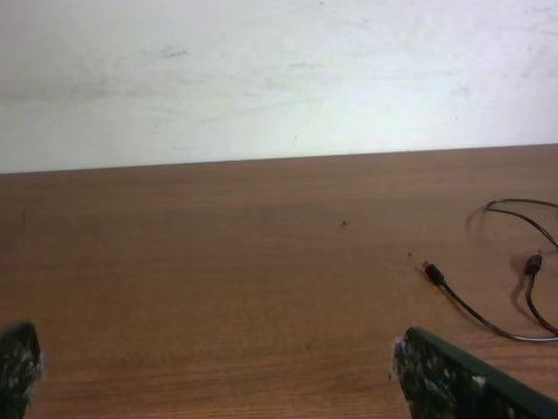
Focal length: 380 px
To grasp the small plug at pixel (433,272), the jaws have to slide right.
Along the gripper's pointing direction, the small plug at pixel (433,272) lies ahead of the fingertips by twenty-three centimetres.
